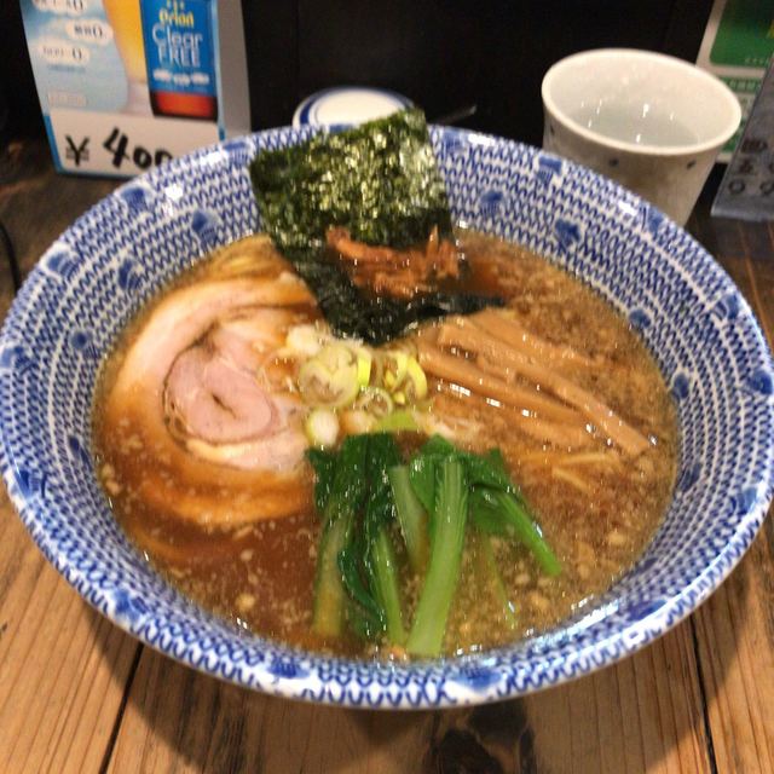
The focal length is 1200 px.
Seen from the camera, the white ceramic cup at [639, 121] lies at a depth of 0.47 m.
